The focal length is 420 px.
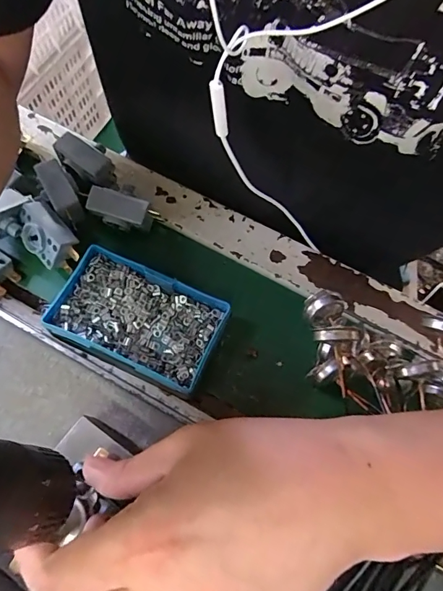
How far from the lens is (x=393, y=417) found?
17.1 cm

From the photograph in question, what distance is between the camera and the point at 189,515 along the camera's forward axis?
0.151 meters

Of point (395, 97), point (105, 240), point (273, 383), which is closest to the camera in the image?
point (395, 97)

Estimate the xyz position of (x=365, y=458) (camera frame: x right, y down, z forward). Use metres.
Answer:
(0.054, 0.061, 0.159)

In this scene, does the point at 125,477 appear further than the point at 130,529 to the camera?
Yes

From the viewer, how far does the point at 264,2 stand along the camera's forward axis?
0.721 feet

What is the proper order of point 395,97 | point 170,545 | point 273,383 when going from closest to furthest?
point 170,545 → point 395,97 → point 273,383

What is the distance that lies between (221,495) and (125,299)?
7.48 inches

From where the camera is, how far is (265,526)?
151 millimetres

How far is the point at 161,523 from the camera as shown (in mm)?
150

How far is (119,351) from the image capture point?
30.2 centimetres

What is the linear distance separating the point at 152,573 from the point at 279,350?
194 mm

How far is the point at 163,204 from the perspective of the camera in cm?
35.3

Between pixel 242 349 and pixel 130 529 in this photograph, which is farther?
pixel 242 349

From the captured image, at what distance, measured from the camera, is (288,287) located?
0.334 m

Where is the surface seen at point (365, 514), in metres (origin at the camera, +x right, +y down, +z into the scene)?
(0.052, 0.079, 0.154)

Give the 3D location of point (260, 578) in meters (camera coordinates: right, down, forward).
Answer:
(0.014, 0.100, 0.149)

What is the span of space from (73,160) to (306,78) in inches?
7.45

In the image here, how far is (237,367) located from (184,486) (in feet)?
0.530

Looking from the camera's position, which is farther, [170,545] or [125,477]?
[125,477]

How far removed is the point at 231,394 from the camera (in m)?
0.306

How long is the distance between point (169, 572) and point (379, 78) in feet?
0.787
